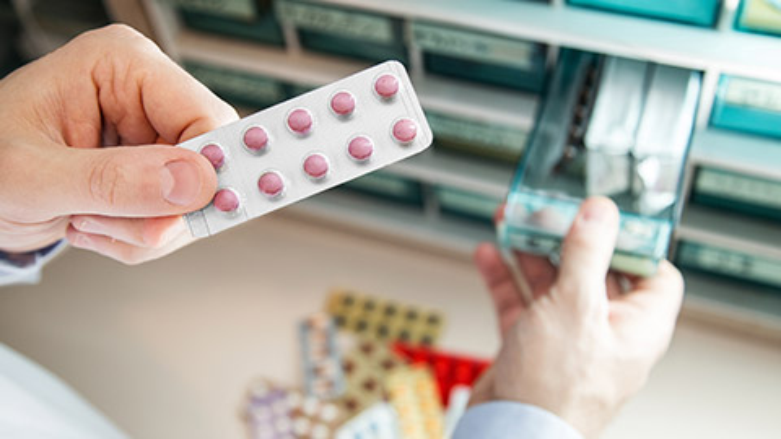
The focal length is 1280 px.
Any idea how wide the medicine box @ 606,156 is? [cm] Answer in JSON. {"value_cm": 8.9}
